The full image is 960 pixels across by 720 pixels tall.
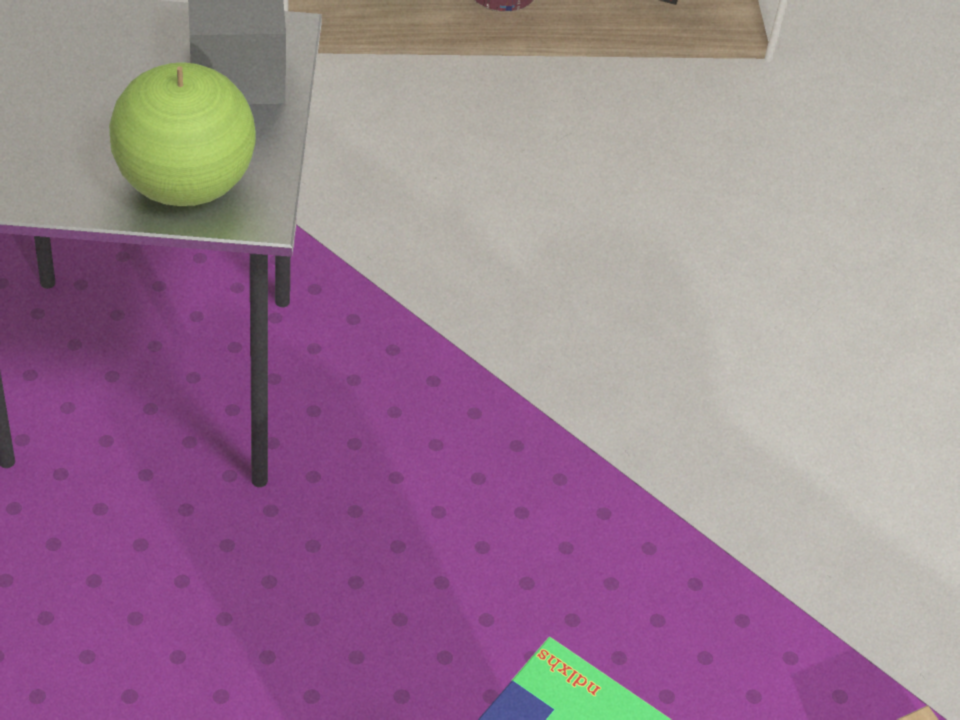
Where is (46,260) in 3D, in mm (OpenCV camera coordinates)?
(-248, -57, 1135)

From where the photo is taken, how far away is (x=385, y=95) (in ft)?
7.41

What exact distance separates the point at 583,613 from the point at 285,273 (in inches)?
10.39

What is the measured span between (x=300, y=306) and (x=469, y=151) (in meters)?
1.07

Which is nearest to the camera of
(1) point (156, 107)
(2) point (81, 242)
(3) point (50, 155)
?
(1) point (156, 107)

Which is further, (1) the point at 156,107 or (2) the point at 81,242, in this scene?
(2) the point at 81,242

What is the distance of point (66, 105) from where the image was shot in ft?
3.13

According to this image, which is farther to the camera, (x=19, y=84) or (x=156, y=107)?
(x=19, y=84)

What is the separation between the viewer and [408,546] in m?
1.06

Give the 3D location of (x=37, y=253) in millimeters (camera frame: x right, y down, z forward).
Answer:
(-252, -61, 1131)

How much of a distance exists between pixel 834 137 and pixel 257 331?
1420mm

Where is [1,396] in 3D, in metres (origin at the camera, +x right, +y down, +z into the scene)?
(-0.247, 0.019, 1.025)

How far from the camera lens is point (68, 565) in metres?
1.04

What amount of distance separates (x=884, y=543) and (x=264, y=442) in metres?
1.02

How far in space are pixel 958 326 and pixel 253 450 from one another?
48.46 inches

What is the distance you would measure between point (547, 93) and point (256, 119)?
1.35 m

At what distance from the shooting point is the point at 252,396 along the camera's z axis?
3.337ft

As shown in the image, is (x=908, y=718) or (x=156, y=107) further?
(x=908, y=718)

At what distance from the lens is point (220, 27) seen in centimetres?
93.1

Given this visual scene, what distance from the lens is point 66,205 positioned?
913 mm

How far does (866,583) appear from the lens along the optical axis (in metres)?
1.89

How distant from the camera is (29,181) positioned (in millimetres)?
920

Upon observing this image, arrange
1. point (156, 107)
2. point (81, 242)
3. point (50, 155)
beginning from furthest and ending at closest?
point (81, 242)
point (50, 155)
point (156, 107)
